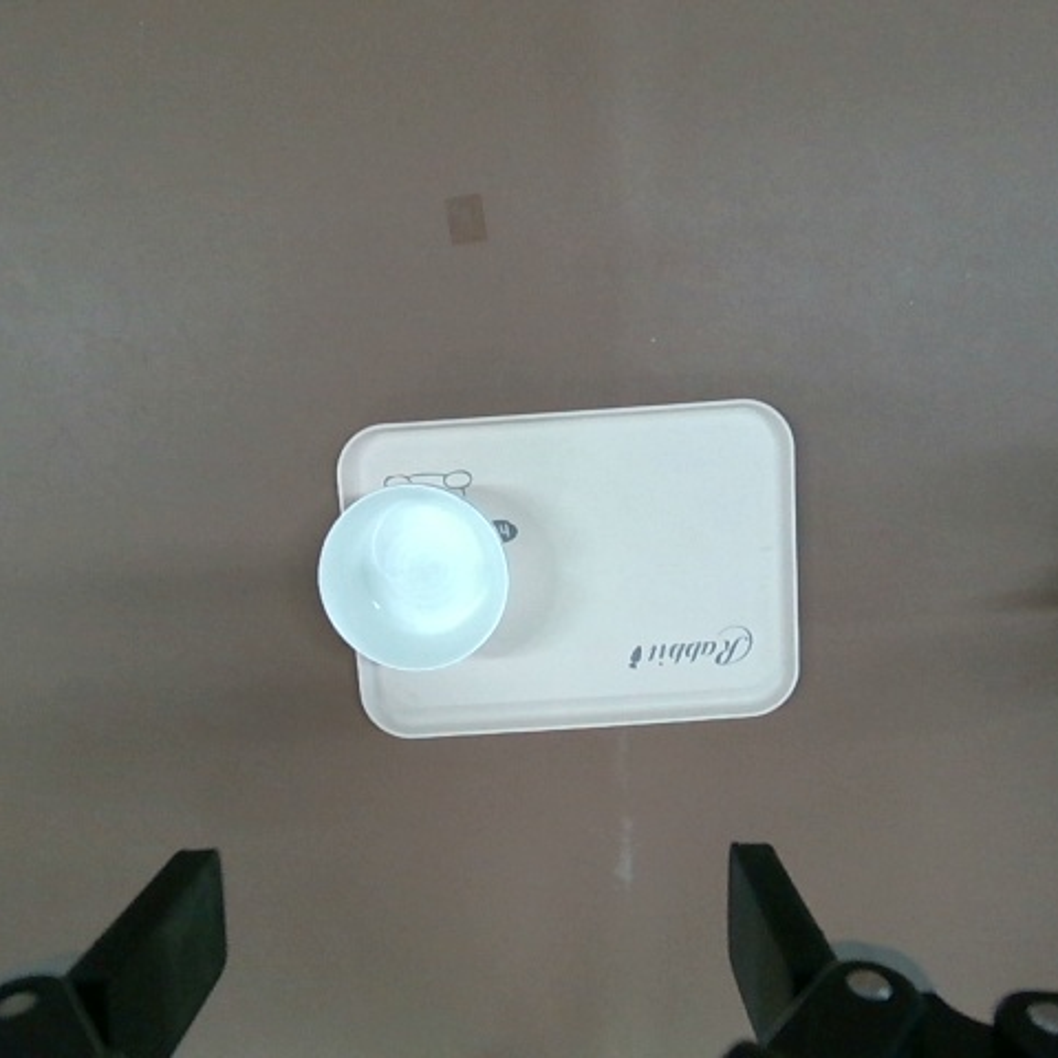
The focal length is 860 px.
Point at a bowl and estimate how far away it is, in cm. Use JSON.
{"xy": [415, 576], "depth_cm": 57.4}
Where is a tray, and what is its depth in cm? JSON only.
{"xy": [662, 532], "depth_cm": 58.3}
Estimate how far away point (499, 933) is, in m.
0.63
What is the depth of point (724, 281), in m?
0.56
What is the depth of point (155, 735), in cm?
61.0
